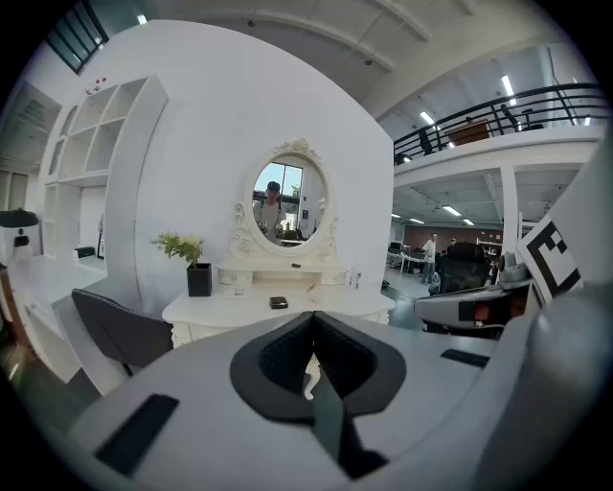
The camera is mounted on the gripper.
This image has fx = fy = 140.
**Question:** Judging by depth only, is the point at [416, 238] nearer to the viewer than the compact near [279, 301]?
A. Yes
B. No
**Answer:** B

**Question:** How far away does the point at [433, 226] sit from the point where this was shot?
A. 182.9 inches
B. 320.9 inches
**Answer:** A

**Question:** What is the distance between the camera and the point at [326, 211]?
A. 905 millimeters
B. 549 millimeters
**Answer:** A

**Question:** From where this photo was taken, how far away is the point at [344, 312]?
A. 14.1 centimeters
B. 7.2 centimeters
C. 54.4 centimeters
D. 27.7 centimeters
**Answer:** C

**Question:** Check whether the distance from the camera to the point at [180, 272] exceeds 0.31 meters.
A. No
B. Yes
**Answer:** B

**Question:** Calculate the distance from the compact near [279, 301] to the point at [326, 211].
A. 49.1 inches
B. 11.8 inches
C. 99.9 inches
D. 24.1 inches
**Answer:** D

